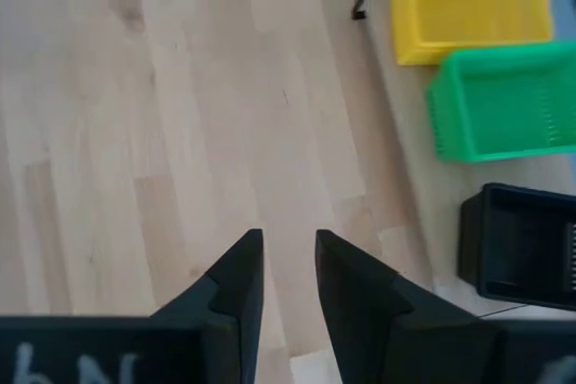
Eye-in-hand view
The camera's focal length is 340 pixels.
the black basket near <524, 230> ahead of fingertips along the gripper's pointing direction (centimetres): 26.9
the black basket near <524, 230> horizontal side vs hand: right
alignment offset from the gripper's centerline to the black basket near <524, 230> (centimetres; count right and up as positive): 32.0, -13.1
